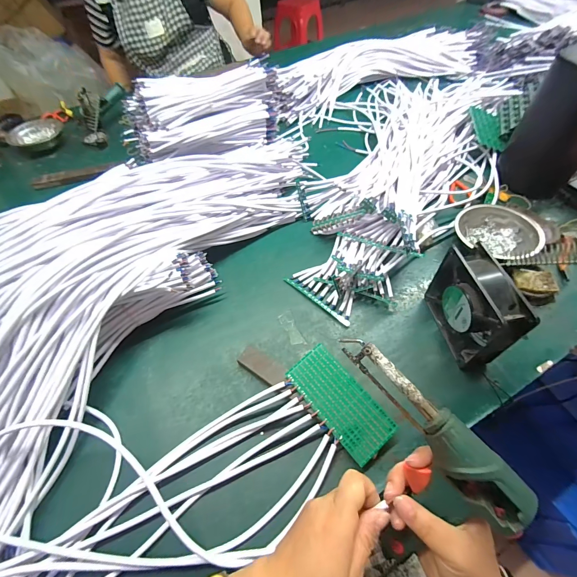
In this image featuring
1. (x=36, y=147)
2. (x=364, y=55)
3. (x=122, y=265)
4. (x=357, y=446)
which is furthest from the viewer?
(x=364, y=55)

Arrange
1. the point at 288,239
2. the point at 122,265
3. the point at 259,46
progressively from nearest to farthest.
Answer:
the point at 122,265
the point at 288,239
the point at 259,46

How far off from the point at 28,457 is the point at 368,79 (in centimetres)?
112.8

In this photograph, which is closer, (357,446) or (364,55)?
(357,446)

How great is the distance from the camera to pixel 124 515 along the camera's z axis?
33.8cm

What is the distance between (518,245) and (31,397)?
2.454 ft

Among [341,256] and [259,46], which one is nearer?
[341,256]

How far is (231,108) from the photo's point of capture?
64.8 cm

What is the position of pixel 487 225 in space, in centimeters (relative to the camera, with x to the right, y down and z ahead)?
(36.6, -11.6, 54.3)

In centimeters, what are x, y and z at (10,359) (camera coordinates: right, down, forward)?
(-33.0, 8.5, 34.9)

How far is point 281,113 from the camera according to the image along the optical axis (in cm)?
79.7

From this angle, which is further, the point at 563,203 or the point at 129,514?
the point at 563,203

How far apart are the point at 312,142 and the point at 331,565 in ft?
2.590

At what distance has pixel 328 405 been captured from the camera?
1.187ft

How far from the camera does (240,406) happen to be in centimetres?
37.6

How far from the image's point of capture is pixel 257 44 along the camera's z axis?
1.038 metres

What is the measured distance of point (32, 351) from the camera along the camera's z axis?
0.354 meters

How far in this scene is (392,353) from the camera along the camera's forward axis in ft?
1.342

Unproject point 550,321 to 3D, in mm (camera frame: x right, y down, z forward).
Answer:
(385, 49, 433)

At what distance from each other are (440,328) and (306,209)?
0.316 meters

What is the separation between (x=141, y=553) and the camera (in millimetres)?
305

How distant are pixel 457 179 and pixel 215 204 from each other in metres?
0.503

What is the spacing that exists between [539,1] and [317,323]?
5.684ft
